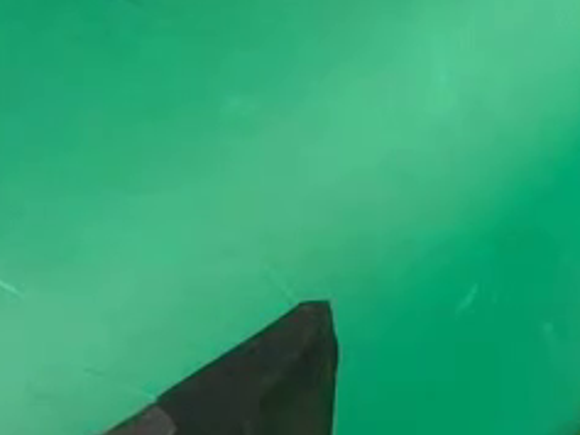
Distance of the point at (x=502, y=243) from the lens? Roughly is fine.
Measured from the camera, the point at (x=502, y=243) is 0.24 meters away.
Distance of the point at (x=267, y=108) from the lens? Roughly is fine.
Measured from the camera, the point at (x=267, y=108) is 0.22 meters away.
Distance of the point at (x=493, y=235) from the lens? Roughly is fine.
Measured from the camera, the point at (x=493, y=235) is 0.24 meters away.
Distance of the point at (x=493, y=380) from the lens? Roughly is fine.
Measured from the camera, the point at (x=493, y=380) is 0.21 meters away.
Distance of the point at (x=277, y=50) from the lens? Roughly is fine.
Measured from the camera, the point at (x=277, y=50) is 0.23 meters away.
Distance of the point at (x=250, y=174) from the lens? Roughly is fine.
Measured from the camera, the point at (x=250, y=174) is 0.21 meters away.
